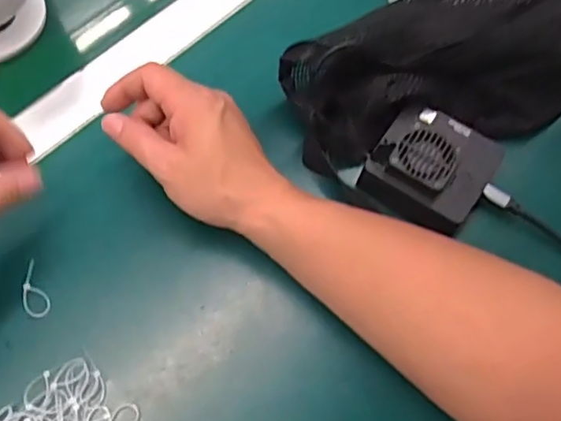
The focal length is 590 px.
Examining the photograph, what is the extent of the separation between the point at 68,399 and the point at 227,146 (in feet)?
0.61

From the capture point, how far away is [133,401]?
36.8cm

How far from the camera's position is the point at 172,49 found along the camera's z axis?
1.528 ft

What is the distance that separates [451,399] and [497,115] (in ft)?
0.69

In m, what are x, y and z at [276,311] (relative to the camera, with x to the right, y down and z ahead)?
(-0.003, 0.068, 0.395)

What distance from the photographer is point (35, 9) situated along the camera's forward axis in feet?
1.56

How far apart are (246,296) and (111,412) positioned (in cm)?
11.3

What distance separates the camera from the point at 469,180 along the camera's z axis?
1.324 ft

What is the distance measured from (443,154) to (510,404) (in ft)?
0.53

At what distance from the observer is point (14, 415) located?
35.1 centimetres

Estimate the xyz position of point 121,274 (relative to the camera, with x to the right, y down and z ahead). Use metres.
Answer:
(-0.109, 0.044, 0.398)

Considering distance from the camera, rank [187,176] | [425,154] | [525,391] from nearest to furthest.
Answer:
[525,391] < [187,176] < [425,154]

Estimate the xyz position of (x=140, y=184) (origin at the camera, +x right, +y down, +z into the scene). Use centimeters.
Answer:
(-10.2, -1.9, 42.3)

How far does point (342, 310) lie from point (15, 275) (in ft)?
0.72

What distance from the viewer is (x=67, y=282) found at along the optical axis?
392mm

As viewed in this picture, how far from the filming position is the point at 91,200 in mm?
416

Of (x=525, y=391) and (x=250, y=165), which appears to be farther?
(x=250, y=165)

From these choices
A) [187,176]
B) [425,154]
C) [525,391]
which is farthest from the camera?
[425,154]

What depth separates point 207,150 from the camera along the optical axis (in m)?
0.36

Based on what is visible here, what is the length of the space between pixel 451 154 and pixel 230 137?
0.485ft

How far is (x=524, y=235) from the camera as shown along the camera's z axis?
42.5cm

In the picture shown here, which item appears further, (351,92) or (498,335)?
(351,92)

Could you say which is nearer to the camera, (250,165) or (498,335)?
(498,335)
